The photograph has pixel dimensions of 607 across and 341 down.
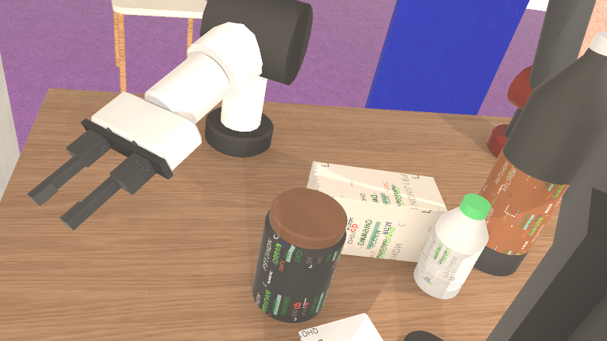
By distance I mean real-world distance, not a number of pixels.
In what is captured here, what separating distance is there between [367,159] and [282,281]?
379 mm

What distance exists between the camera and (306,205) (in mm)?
471

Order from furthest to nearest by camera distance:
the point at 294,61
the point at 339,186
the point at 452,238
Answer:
the point at 339,186, the point at 452,238, the point at 294,61

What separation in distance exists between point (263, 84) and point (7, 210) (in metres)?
0.366

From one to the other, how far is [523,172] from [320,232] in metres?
0.264

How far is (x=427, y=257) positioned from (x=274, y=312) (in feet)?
0.646

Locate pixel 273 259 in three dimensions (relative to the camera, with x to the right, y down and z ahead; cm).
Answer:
(-2.9, 8.6, 45.9)

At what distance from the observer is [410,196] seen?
57.9 cm

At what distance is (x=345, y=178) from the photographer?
1.915 feet

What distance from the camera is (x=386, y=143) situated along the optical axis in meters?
0.854

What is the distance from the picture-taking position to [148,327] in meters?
0.471

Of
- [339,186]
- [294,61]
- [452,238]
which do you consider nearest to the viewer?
[294,61]

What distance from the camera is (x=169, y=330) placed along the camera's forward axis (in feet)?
1.550

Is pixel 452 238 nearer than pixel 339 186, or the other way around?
pixel 452 238

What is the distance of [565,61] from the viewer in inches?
29.85

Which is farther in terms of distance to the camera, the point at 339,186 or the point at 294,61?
the point at 339,186

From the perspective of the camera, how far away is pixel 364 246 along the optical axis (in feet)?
1.963

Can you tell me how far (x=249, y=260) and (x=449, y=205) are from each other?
339 millimetres

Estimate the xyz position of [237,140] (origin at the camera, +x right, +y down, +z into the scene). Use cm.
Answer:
(-9.9, -4.5, 71.3)

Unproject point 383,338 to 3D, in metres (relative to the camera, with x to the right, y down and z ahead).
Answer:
(0.087, 0.182, 0.514)

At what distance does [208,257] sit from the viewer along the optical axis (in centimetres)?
56.0

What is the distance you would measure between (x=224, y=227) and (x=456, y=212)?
282 millimetres
